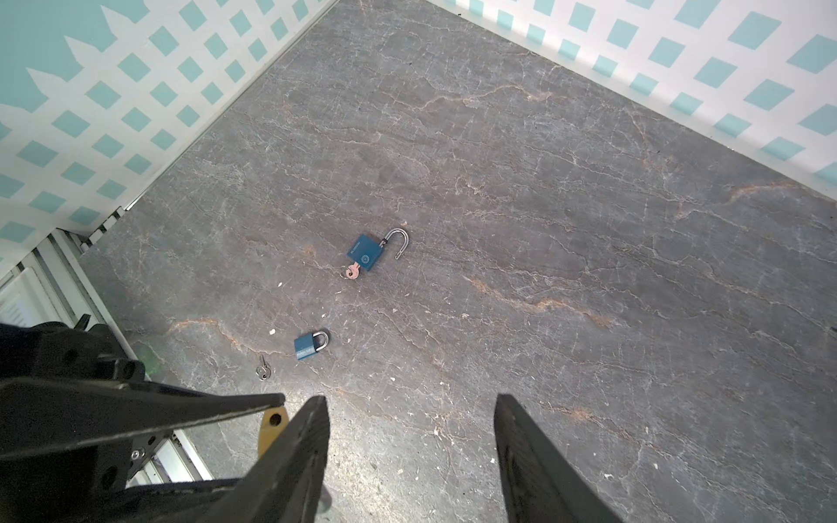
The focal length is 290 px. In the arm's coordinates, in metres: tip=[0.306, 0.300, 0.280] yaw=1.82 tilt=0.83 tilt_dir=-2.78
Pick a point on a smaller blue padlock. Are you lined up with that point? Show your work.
Smaller blue padlock: at (306, 347)
Where the gripper would land if lowered straight down: (438, 380)
Offset right in the picture ≈ -0.163 m
Offset up in the picture ≈ 0.037 m
Picture right, in the arm's axes = (cos(yaw), sin(yaw)) = (cos(1.82), sin(1.82)) = (-0.247, 0.969)
Picture up, in the arm's axes = (-sin(yaw), cos(yaw)) = (-0.969, -0.247)
Move = offset right × picture right + offset up × picture up = -0.163 × (-0.247, 0.969) + 0.037 × (-0.969, -0.247) = (0.004, -0.167) m
Target = tip + move = (0.306, 0.300) + (0.004, -0.167) = (0.310, 0.133) m
Length of the move = √(0.004² + (-0.167)²) = 0.167 m
Lined up (within 0.02 m)? 0.167 ≥ 0.02, so no
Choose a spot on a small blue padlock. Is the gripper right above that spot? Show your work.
Small blue padlock: at (364, 253)
Where the gripper would land if lowered straight down: (438, 380)
Offset right in the picture ≈ -0.090 m
Offset up in the picture ≈ 0.148 m
Picture right, in the arm's axes = (cos(yaw), sin(yaw)) = (cos(1.82), sin(1.82)) = (-0.247, 0.969)
Picture up, in the arm's axes = (-sin(yaw), cos(yaw)) = (-0.969, -0.247)
Move = offset right × picture right + offset up × picture up = -0.090 × (-0.247, 0.969) + 0.148 × (-0.969, -0.247) = (-0.121, -0.124) m
Target = tip + move = (0.306, 0.300) + (-0.121, -0.124) = (0.185, 0.176) m
Length of the move = √((-0.121)² + (-0.124)²) = 0.173 m
Lined up (within 0.02 m)? 0.173 ≥ 0.02, so no
